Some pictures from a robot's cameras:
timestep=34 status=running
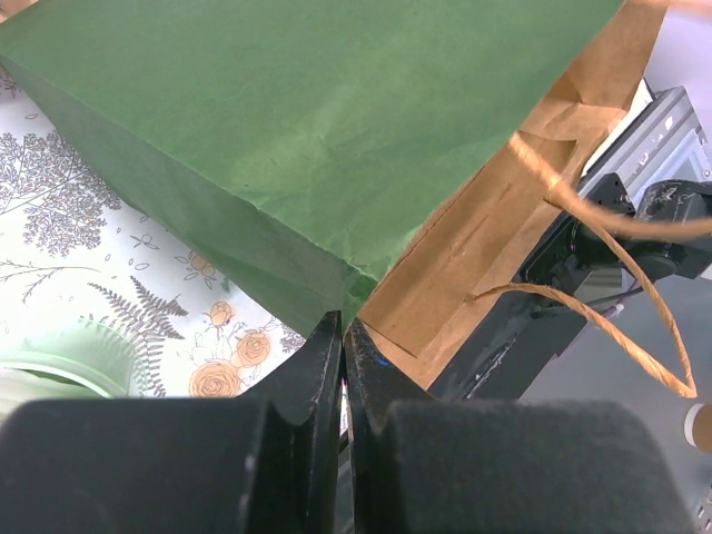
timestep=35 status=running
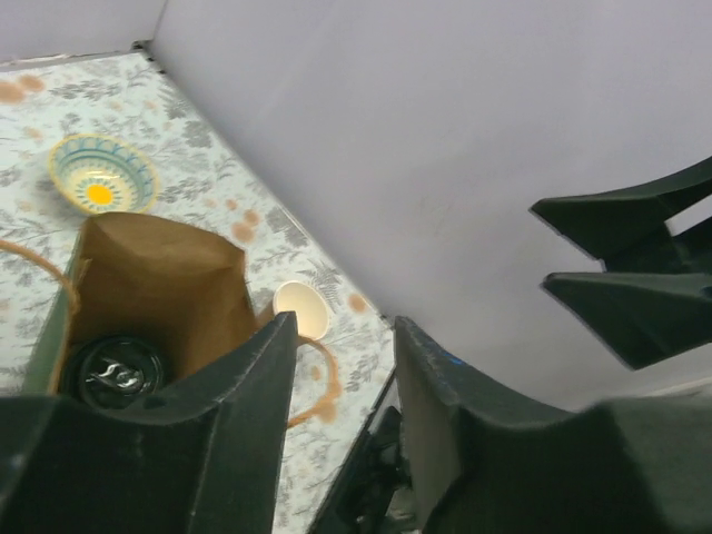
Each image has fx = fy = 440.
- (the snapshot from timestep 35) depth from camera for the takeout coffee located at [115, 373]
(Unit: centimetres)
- It's roughly 36.8 centimeters from the lens.
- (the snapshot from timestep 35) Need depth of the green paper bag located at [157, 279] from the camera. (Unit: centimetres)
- 34.3 centimeters.
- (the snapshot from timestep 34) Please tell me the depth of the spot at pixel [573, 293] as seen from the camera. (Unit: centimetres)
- I'd say 50.8 centimeters.
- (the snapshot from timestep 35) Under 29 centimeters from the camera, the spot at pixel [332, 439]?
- nope
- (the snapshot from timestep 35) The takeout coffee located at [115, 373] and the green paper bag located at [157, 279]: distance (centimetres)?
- Just about 9.6 centimeters.
